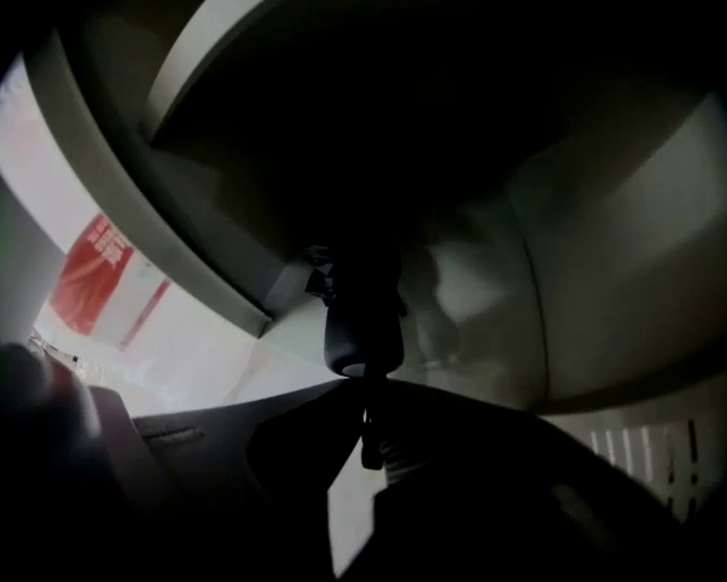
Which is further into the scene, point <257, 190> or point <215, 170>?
Point <257, 190>
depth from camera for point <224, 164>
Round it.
12 cm
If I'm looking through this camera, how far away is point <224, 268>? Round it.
15 cm
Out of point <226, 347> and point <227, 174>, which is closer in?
Point <227, 174>
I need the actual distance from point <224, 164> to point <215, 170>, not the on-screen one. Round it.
1 cm
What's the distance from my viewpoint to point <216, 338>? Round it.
27 cm
